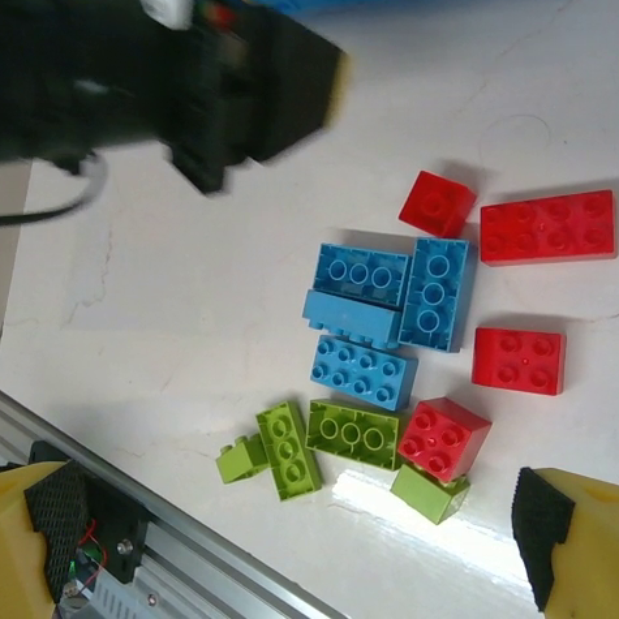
If the image is covered over from the bottom upward, is the small red block at x=512, y=359 hidden before the red cube at x=438, y=205? Return JSON. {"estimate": "yes"}
In the camera view, which side of the small red block at x=512, y=359, right or left, faces away from the gripper? Return JSON. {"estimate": "right"}
